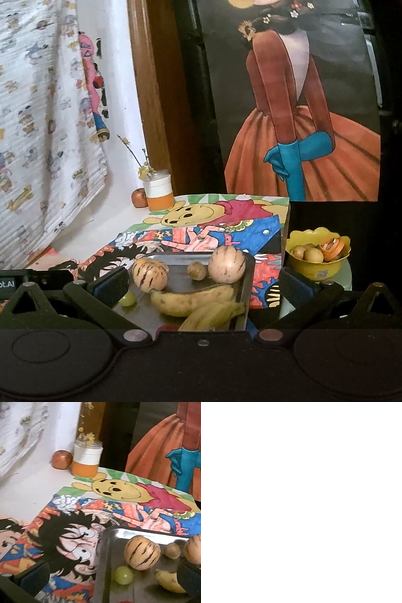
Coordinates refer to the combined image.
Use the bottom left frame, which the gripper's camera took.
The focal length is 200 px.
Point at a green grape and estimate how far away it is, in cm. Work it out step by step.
Pixel: (123, 575)
Edges: (113, 575), (133, 575)
Size in the image = 133 - 113 = 20 px
True size ≈ 2.7 cm
Distance from the camera = focal length × true size / size in the image = 200 × 2.7 / 20 = 27.0 cm
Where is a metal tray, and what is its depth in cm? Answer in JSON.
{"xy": [108, 543], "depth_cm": 32.8}
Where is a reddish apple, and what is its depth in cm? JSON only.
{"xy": [62, 459], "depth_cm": 58.1}
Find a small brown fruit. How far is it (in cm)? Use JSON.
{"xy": [172, 551], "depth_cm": 31.8}
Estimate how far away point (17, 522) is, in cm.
33.1
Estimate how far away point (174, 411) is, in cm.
71.3
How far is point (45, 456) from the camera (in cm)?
58.1
